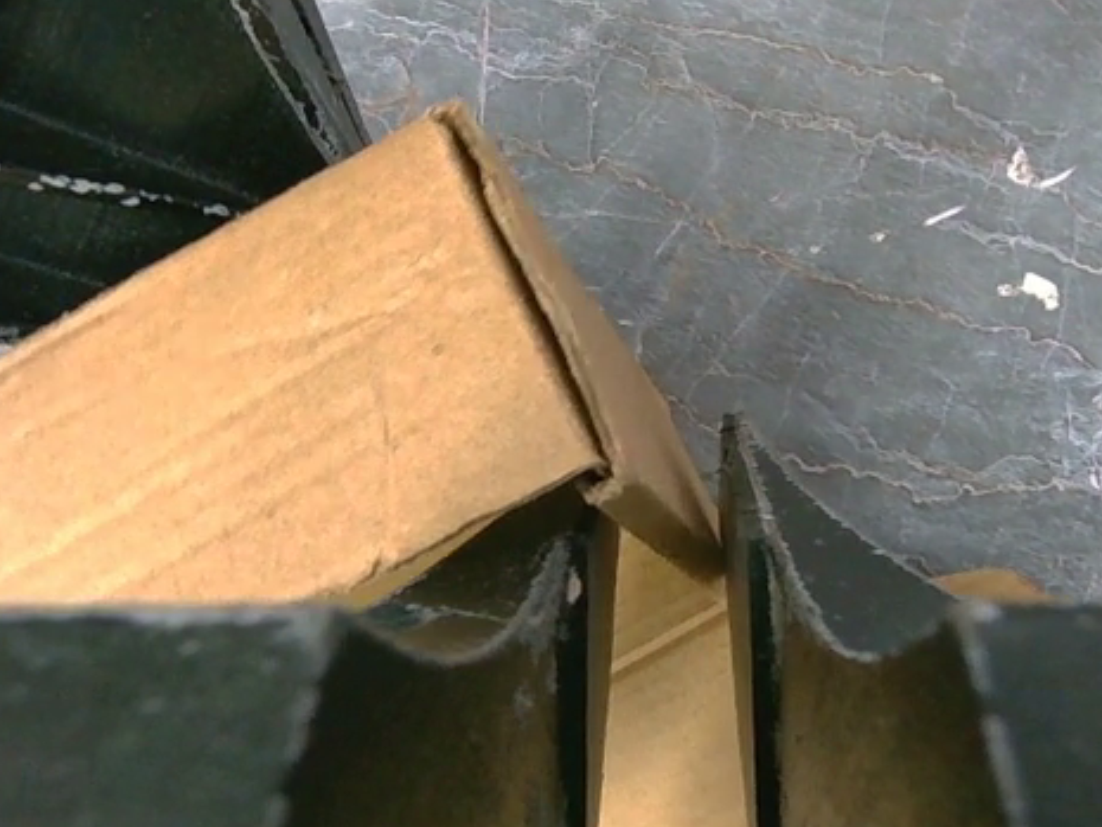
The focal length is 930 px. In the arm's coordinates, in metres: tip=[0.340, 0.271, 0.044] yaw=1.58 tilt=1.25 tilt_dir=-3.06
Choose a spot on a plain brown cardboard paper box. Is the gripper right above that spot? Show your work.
Plain brown cardboard paper box: pixel (330, 389)
Where the gripper would land: (666, 444)
Gap right in the picture ≈ -0.019 m
Gap up in the picture ≈ -0.008 m (as if seen from straight overhead; perspective puts the point's pixel above the landing spot)
Picture right, in the arm's axes = (cos(yaw), sin(yaw)) = (cos(1.58), sin(1.58)) = (-0.009, 1.000)
Picture up, in the arm's axes = (-sin(yaw), cos(yaw)) = (-1.000, -0.009)
Move = gap right × picture right + gap up × picture up = -0.019 × (-0.009, 1.000) + (-0.008) × (-1.000, -0.009) = (0.008, -0.019) m
Target = tip + move = (0.340, 0.271) + (0.008, -0.019) = (0.348, 0.252) m
Distance to move = √(0.008² + (-0.019)²) = 0.021 m
Lined up (within 0.02 m)? 0.021 ≥ 0.02, so no
